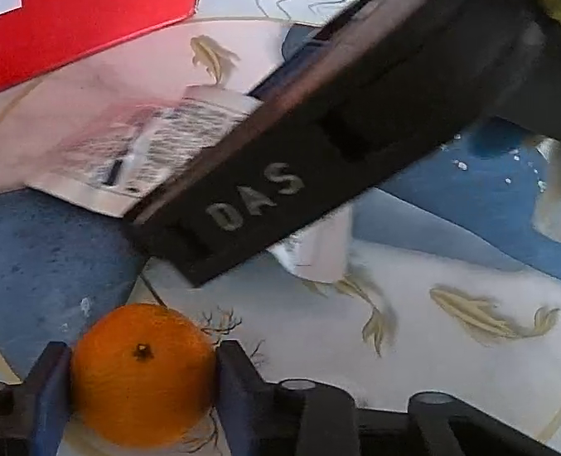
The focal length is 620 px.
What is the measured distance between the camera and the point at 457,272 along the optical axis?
0.217 metres

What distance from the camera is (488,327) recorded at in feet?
0.664

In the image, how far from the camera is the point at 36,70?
0.822 feet

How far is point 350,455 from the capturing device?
0.084 metres

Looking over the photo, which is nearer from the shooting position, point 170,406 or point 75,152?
point 170,406

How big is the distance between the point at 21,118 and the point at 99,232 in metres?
0.072

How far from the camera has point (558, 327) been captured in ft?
0.681

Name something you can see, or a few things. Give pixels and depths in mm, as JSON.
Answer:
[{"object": "orange", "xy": [140, 374], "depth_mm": 130}]

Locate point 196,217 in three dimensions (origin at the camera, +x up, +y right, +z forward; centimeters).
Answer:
(0.2, -1.5, 11.1)

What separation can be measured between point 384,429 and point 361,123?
0.162 feet

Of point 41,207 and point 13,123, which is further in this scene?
point 13,123

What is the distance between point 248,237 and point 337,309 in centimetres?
9.4

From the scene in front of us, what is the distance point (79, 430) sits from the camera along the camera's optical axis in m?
0.154

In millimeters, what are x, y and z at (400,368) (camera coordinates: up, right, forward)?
(-43, 38, 186)

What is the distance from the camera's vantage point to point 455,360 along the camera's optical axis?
19.1 centimetres

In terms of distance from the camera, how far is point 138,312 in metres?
0.140

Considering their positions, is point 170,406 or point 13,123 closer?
point 170,406

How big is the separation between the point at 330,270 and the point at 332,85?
0.372 feet
